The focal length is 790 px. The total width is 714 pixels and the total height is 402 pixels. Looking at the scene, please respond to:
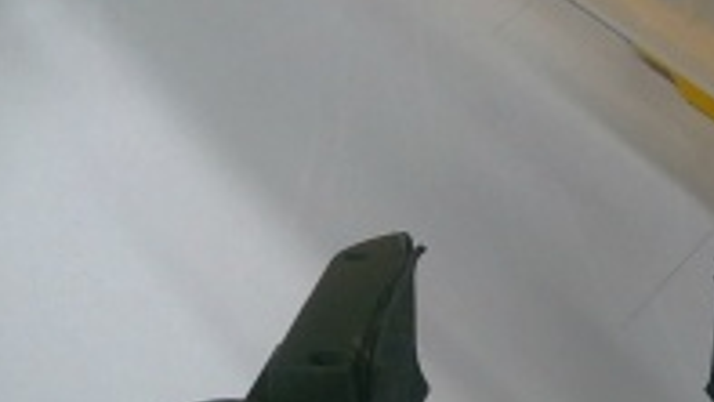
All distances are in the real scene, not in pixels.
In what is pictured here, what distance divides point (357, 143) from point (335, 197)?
24 millimetres

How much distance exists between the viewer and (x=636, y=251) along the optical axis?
25.7cm

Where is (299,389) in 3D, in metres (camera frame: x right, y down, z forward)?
(-0.005, 0.018, 0.076)

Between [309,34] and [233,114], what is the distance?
0.05m

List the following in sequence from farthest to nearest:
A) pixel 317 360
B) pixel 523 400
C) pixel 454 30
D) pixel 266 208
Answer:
pixel 454 30 > pixel 266 208 > pixel 523 400 > pixel 317 360

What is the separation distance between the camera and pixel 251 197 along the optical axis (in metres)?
0.30

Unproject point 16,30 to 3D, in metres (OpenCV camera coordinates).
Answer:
(-0.140, -0.070, 0.372)

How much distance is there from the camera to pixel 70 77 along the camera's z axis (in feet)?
1.16

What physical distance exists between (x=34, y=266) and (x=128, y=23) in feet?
0.37

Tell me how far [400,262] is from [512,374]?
16.2 centimetres

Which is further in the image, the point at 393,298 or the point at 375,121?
the point at 375,121

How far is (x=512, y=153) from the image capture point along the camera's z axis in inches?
11.36

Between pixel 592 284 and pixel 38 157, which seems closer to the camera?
pixel 592 284

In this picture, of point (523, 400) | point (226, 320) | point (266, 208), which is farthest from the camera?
point (266, 208)

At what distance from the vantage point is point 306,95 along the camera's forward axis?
323mm

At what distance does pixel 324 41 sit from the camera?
336 mm

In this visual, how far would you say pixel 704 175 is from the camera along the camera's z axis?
0.27 meters

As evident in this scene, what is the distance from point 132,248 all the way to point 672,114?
203 mm

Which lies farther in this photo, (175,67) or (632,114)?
(175,67)

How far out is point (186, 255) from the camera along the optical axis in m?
0.30

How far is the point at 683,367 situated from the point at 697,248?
0.144 ft

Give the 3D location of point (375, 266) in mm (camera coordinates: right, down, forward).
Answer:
(2, 8, 98)

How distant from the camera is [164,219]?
306mm
